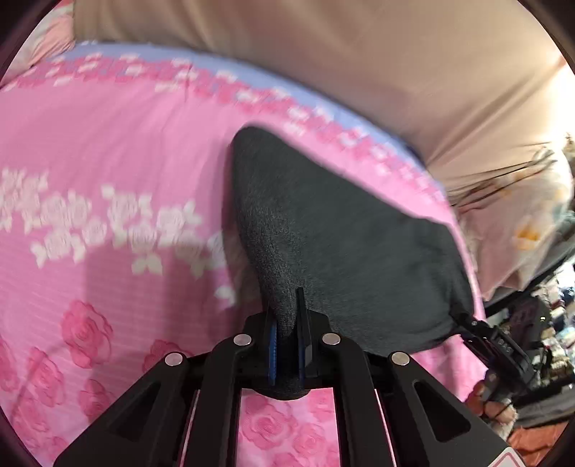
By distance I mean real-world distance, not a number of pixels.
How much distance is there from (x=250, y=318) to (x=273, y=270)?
3.7 cm

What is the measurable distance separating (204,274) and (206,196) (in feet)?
0.210

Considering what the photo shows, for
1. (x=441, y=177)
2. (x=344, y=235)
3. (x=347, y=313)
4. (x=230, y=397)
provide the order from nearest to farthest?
(x=230, y=397) < (x=347, y=313) < (x=344, y=235) < (x=441, y=177)

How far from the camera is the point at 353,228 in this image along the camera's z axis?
21.7 centimetres

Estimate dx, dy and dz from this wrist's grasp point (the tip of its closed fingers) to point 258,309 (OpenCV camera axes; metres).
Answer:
(-0.020, 0.011, 0.013)

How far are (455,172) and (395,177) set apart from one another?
0.339 meters

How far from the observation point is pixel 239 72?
1.022 ft

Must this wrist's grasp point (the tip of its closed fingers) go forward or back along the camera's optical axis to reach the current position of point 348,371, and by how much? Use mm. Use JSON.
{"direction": "back", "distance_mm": 71}

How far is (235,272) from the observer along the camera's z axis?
147 mm

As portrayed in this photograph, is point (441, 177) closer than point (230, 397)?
No

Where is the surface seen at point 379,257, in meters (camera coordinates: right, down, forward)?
(0.095, 0.017, 0.217)

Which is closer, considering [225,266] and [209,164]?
[225,266]

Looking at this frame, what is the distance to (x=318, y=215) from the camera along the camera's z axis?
20.1 cm

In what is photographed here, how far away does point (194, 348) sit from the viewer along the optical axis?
0.110 metres

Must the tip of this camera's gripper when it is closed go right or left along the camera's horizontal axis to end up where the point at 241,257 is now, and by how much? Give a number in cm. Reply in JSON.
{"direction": "left", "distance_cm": 3.3}

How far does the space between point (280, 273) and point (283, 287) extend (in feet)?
0.036

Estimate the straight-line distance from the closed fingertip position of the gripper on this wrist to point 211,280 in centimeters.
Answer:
5.1

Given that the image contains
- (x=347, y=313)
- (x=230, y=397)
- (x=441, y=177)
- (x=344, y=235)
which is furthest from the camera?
(x=441, y=177)

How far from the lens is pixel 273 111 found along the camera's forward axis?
28.7 centimetres

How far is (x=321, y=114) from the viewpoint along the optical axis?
36.6 centimetres

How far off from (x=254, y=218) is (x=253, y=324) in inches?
3.19

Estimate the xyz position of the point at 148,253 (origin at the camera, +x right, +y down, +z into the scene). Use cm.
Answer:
(-9.0, 0.7, 12.2)

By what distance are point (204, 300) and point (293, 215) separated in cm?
9.8

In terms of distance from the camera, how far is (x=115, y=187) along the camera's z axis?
0.408 feet

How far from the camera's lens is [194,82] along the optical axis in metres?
0.235

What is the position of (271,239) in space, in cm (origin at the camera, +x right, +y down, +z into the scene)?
(-1.1, -0.1, 14.3)

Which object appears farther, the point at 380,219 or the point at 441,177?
the point at 441,177
